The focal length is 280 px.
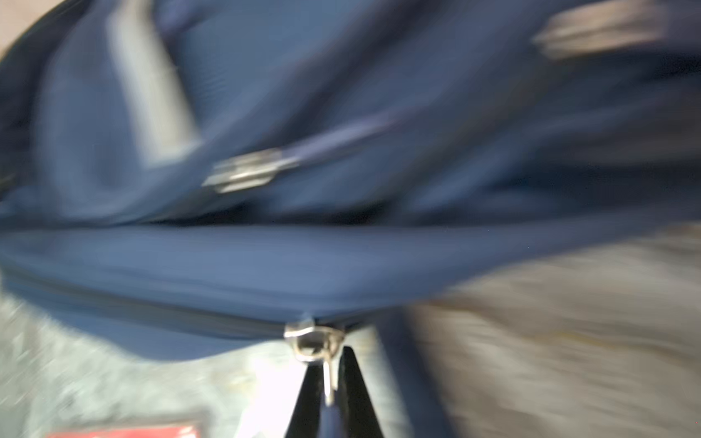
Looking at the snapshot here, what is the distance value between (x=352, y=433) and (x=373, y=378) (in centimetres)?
6.8

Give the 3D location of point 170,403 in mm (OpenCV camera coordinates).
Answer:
(-112, 107, 171)

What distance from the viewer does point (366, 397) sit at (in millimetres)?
73

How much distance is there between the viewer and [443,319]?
123 mm

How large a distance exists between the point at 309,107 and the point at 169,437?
0.196 m

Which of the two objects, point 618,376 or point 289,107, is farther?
point 618,376

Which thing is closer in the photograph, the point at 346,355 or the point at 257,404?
the point at 346,355

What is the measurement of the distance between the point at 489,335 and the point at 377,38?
110mm

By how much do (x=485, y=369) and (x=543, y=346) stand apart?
0.022 metres

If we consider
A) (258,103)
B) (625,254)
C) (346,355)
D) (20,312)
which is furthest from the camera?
(20,312)

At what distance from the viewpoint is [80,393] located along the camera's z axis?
0.205 metres

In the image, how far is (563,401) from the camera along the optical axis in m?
0.107

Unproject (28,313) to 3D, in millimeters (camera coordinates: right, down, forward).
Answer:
(-330, 90, 265)

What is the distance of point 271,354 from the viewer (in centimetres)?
15.4

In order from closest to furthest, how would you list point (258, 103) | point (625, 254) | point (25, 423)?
point (258, 103), point (625, 254), point (25, 423)

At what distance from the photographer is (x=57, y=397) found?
0.214 meters

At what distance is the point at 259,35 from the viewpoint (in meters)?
0.075

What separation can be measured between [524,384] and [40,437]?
339 mm

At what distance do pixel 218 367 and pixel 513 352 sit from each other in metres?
0.153

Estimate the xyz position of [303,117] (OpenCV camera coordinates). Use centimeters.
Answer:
(-1.2, -2.5, 7.0)

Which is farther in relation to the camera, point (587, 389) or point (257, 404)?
point (257, 404)

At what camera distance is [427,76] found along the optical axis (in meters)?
0.068

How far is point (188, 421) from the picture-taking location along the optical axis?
163mm
